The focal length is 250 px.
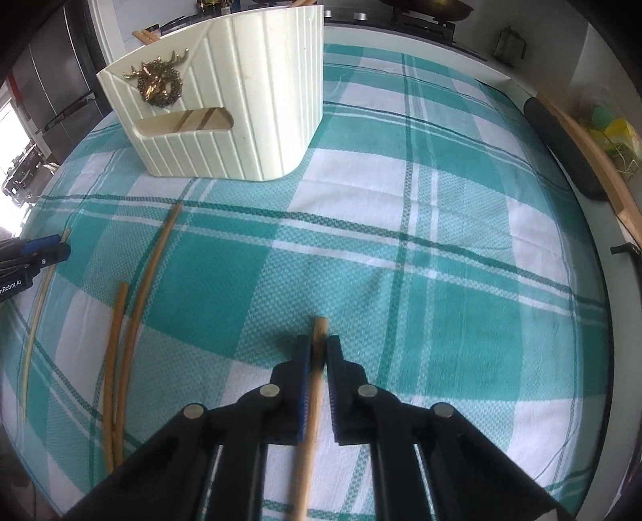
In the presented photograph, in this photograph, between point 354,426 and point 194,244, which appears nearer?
point 354,426

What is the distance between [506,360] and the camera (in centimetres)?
11.6

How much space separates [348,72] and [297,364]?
394mm

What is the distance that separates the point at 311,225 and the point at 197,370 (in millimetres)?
112

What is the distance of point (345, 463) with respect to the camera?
99 mm

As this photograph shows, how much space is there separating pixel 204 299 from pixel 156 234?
7.3cm

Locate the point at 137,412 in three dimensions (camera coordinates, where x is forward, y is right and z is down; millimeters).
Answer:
(104, -111, 84)

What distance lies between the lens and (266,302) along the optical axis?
0.443 ft

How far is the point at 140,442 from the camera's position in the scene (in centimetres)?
9.6

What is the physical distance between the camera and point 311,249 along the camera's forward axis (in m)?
0.149

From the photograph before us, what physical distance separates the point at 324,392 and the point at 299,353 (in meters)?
0.030

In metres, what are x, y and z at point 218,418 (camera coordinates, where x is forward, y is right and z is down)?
(0.067, -0.032, 0.046)

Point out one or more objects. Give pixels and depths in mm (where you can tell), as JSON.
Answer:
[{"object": "wooden rail", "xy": [593, 160]}, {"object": "cream ribbed utensil holder", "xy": [249, 95], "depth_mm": 106}]

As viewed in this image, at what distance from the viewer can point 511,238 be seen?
0.502 feet

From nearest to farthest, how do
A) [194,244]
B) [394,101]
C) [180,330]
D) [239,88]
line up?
[239,88] → [180,330] → [194,244] → [394,101]

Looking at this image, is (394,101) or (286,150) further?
(394,101)

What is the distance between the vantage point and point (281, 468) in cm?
9.8

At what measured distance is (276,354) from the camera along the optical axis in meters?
0.124
